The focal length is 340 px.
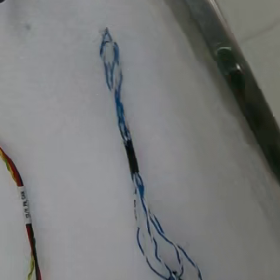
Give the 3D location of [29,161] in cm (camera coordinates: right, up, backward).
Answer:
(-6.7, -1.3, -20.7)

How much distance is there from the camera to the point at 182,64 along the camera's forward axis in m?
0.189

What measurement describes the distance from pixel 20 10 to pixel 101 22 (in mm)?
47

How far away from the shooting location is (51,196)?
8.17 inches

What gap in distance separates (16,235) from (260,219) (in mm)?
150

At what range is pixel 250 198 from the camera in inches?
7.54

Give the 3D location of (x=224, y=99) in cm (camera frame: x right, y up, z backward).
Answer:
(4.6, 2.2, -18.8)

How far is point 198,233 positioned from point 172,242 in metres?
0.017

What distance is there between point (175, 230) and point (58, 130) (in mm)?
90

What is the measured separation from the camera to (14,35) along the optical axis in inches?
7.89

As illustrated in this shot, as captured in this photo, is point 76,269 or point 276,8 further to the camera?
point 76,269

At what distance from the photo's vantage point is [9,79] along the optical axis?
0.667ft

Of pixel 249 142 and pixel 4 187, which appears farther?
pixel 4 187

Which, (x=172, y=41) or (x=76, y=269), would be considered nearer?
(x=172, y=41)

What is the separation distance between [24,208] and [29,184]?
15 millimetres

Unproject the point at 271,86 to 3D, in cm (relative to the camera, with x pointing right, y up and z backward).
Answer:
(7.1, 2.9, -18.8)

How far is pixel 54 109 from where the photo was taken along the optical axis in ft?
0.662

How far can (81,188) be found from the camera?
20.4 centimetres

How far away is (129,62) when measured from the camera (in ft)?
0.633

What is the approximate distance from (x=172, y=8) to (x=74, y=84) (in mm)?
67

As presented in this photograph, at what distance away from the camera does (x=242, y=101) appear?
161 mm
